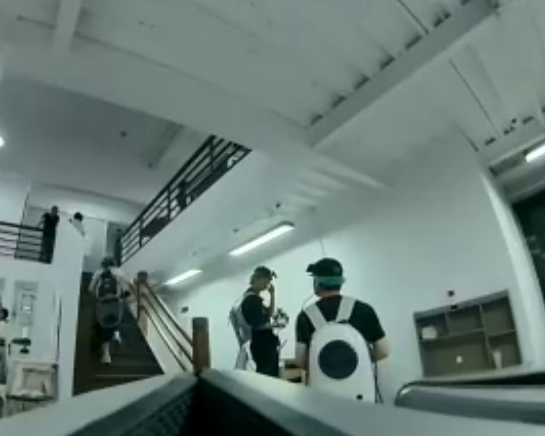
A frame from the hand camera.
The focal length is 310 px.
[request] Compute the depth of the surface at x=345, y=39 in camera coordinates. (Unit: metres)
[reply] Roughly 1.91 meters.
[request] What's the depth to the surface at x=109, y=203, in metres?
[reply] Roughly 6.30 meters.
[request] Identify whichever of the surface at x=390, y=391 and the surface at x=39, y=170 lies farther from the camera.
[reply] The surface at x=39, y=170.
[request] Would the surface at x=322, y=95 be more than 5 meters from the camera in this shot? (Y/N)
[reply] N.
[request] Along the viewing direction, how far away is the surface at x=369, y=17, in metres?
[reply] Roughly 1.78 meters.
[request] I'm wondering how far the surface at x=109, y=203 is from the surface at x=345, y=39. (Unit: metres)
[reply] Roughly 6.08 meters.
